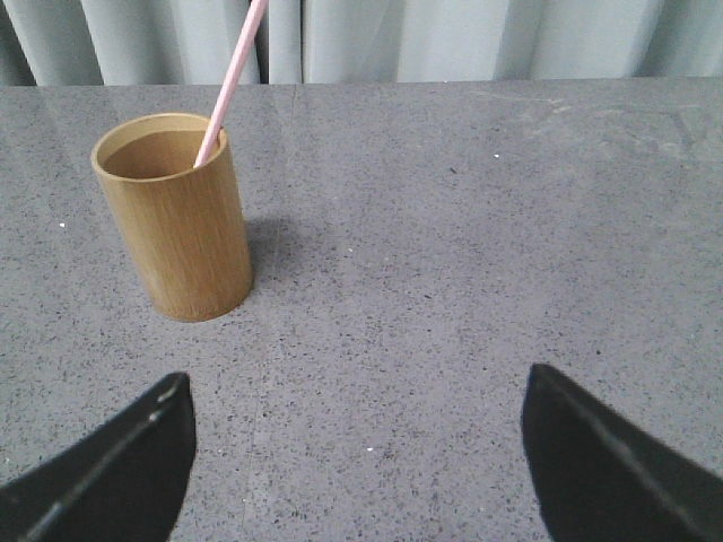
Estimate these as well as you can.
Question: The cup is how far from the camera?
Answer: Approximately 33.6cm.

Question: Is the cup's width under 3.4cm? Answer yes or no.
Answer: No.

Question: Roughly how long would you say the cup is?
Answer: Somewhere around 14.6cm.

